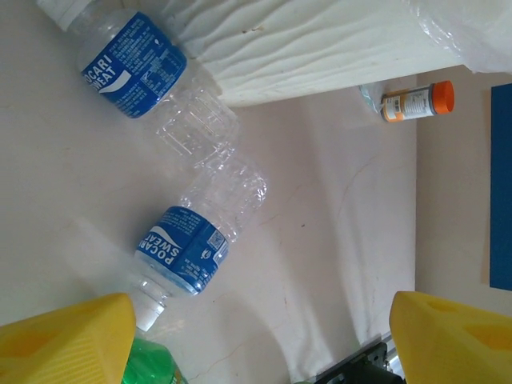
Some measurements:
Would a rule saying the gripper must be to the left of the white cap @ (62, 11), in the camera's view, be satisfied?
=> No.
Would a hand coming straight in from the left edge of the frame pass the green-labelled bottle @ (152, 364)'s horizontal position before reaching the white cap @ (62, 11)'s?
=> No.
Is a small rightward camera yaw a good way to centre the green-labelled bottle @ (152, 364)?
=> No.
